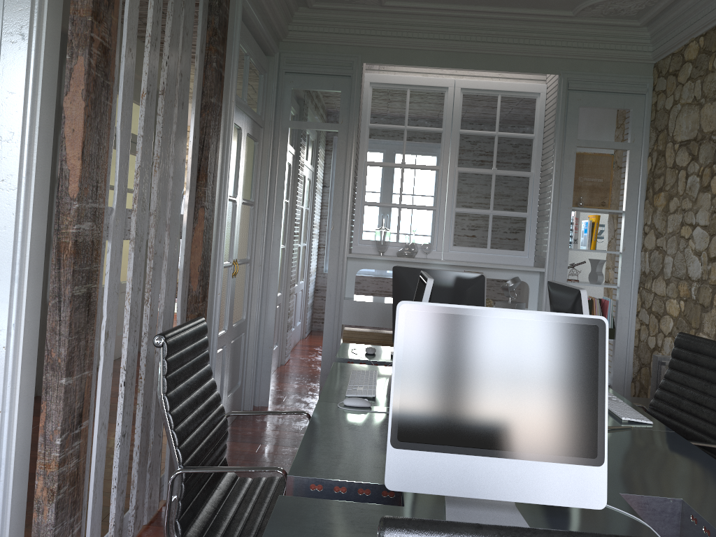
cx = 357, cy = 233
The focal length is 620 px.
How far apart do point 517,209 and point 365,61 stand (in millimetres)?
1678

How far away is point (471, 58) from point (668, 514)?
3.67 m

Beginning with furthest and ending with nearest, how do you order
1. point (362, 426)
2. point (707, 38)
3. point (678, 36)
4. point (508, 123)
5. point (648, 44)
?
point (508, 123) → point (648, 44) → point (678, 36) → point (707, 38) → point (362, 426)

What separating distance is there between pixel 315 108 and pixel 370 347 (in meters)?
2.16

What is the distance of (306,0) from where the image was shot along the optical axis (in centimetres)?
439

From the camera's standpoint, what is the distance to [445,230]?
4989 mm

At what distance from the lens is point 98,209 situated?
197 centimetres

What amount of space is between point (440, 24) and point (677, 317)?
2600 mm

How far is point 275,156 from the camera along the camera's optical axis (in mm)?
4695

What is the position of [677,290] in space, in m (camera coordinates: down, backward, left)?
(0.36, -3.98, -2.05)

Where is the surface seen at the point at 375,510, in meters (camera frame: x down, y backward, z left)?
(0.64, -1.42, -0.04)

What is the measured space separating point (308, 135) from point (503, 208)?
2.91m

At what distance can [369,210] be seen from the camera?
5.05 metres

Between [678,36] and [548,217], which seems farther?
[548,217]

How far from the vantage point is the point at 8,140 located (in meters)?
2.11

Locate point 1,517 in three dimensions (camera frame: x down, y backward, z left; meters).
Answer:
(0.98, -2.13, 1.22)

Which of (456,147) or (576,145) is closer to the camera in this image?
(576,145)

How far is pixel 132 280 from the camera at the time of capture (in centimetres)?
239

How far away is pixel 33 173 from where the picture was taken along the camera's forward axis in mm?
2144

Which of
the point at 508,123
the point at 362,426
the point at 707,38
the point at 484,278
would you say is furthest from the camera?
the point at 508,123

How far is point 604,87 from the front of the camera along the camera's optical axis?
4586mm

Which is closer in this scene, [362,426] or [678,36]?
[362,426]

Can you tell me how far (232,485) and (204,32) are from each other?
82.0 inches
